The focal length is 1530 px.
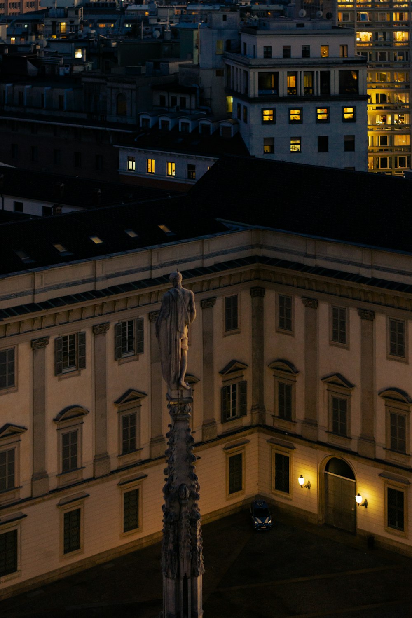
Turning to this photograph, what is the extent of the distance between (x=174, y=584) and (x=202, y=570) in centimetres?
130

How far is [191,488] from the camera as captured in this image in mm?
58188

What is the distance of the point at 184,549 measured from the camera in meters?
58.9

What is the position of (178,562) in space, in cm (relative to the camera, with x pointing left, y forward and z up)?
(106, 5922, -984)

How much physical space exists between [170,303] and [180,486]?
6.95 meters

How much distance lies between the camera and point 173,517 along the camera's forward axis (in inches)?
2302

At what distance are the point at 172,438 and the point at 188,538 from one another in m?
4.20

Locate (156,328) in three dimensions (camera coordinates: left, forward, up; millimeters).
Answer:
(1872, 58000, -760)

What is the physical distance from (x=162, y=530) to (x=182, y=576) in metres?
1.92

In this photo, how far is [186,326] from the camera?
5759 cm

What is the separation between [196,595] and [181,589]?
0.74m

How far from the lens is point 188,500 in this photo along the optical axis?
58344 mm

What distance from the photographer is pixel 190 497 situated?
58.3 m

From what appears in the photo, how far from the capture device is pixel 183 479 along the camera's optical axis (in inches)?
2283

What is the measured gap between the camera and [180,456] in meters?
57.8

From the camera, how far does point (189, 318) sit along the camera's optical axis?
57812mm

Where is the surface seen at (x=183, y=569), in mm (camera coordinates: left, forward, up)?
(889, 59281, -10111)

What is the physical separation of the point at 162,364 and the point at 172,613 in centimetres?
1004
